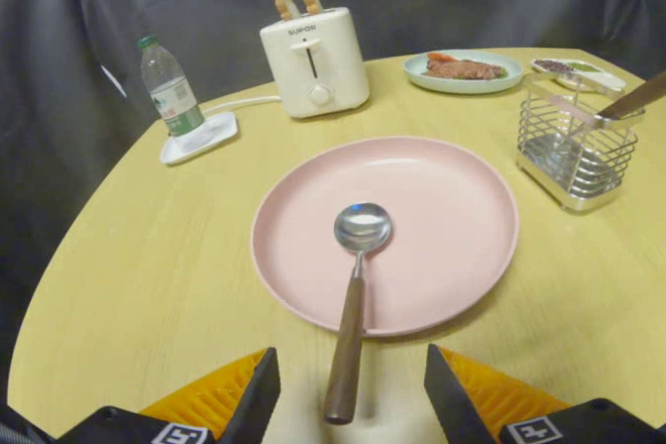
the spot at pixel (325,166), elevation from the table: 0.018 m
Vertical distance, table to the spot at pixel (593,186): 0.027 m
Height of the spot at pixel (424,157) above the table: 0.016 m
